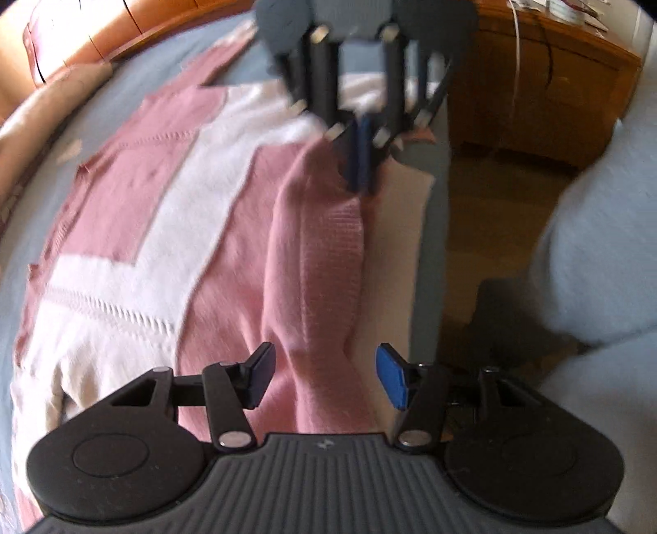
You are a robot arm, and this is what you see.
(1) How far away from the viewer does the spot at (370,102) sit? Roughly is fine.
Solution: ~27cm
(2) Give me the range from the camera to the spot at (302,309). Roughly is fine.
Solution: ~18cm
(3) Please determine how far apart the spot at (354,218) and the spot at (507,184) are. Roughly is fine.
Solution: ~76cm
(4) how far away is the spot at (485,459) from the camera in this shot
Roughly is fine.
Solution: ~5cm
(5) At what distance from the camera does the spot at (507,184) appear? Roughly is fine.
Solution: ~73cm
